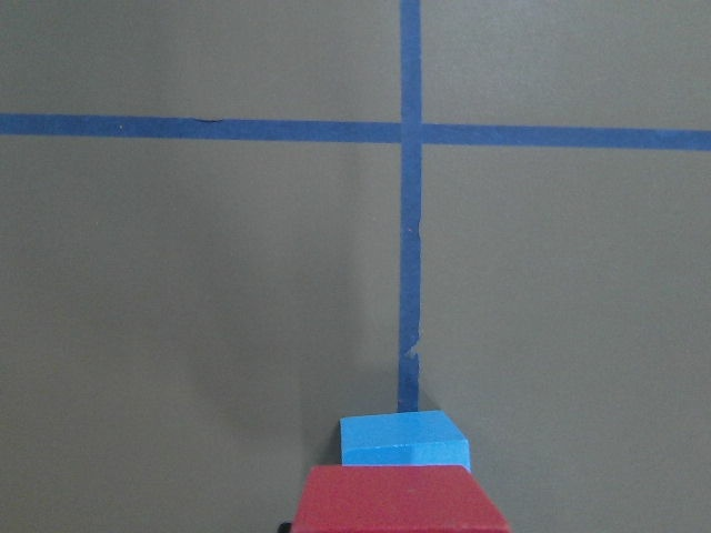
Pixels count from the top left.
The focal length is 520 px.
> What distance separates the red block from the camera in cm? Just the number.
13.8
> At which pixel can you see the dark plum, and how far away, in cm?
no dark plum in view
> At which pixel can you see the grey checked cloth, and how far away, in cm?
not in the image
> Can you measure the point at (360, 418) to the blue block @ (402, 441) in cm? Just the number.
3.9
